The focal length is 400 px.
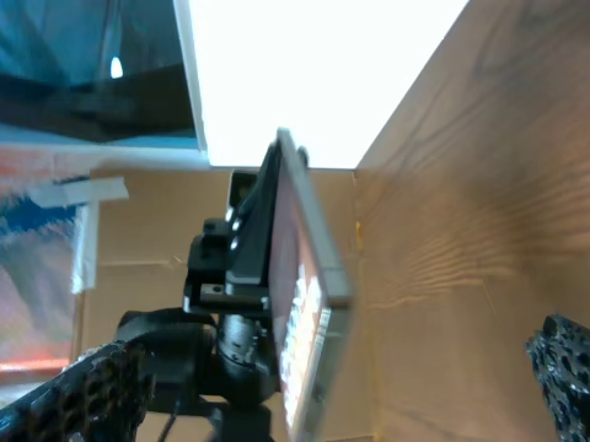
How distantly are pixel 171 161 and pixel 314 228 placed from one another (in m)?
0.814

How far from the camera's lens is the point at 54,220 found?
836 millimetres

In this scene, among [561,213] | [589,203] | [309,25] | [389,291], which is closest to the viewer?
[589,203]

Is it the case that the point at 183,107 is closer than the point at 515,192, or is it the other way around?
the point at 515,192

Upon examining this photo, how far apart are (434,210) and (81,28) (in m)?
0.595

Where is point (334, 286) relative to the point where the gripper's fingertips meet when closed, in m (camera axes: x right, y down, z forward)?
(0.006, -0.014, 0.028)

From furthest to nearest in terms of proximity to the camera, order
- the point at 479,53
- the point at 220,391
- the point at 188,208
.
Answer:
the point at 188,208
the point at 479,53
the point at 220,391

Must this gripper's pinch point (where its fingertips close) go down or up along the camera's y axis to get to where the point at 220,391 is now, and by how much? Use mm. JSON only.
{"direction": "down", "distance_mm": 91}

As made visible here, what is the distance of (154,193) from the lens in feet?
2.884

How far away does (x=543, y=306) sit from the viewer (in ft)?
1.213

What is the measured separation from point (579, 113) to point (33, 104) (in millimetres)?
882

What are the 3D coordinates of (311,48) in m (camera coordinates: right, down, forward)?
(0.025, -0.253, 0.581)

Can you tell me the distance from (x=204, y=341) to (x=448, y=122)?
0.440 m

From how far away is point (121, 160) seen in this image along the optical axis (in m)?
0.886

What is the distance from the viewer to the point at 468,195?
495 millimetres

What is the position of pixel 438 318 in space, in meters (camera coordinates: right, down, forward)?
(0.211, 0.144, 0.573)

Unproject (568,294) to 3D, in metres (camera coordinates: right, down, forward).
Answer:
(0.246, 0.066, 0.340)

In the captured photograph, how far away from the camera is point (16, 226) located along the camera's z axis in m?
0.823

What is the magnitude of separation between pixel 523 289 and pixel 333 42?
16.17 inches

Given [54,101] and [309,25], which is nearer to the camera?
[309,25]

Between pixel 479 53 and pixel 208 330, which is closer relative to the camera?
pixel 208 330

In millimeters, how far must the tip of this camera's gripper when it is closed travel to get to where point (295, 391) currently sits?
67

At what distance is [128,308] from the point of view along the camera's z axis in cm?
81.3

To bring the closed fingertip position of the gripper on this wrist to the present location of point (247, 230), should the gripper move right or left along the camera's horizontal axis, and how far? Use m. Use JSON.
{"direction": "left", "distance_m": 0.033}

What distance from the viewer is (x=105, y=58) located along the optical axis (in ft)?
2.197

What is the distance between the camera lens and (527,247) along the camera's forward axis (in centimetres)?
39.3

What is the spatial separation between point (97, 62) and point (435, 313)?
67.5cm
